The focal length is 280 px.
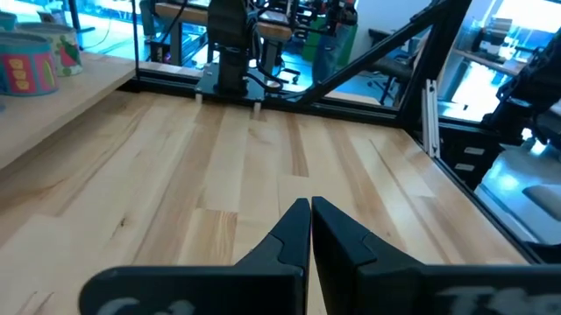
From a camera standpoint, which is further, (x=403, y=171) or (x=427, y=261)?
(x=403, y=171)

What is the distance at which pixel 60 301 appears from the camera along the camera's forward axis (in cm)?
19.2

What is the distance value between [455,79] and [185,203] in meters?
4.336

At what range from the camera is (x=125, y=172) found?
0.316 m

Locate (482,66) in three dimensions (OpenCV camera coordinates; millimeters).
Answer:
(2437, -1156, 3436)

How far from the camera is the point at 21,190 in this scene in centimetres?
26.8

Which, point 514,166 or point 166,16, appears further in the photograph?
point 514,166

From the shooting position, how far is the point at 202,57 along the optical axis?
2.484 m

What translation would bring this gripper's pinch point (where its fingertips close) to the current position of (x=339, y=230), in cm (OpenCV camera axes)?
(0.5, 0.0, -3.3)

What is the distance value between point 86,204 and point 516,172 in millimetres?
3257

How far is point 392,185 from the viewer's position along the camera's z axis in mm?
393

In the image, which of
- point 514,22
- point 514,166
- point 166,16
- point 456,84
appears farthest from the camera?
point 456,84

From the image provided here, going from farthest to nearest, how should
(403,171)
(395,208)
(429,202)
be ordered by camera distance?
(403,171)
(429,202)
(395,208)

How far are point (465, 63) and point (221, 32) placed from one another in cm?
413.5

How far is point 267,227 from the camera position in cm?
28.5

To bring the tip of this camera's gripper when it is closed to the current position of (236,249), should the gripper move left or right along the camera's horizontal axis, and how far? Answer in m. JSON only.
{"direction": "left", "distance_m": 0.052}

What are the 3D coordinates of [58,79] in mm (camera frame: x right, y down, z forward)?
(-289, -104, 360)

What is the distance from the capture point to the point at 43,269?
20.9 centimetres

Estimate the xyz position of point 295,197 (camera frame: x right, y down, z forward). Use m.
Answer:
(0.015, 0.043, 0.334)

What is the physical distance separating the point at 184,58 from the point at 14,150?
1.756m

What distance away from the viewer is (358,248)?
2.60 inches

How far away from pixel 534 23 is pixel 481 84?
31.03 inches

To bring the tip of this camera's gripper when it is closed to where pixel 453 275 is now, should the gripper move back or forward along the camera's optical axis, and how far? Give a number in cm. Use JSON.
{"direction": "back", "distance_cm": 7.5}

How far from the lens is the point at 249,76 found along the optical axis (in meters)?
0.538

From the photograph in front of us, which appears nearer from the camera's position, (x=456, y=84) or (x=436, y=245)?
(x=436, y=245)

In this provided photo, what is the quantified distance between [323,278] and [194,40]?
2427 mm

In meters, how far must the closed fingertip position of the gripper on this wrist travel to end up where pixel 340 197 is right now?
0.249
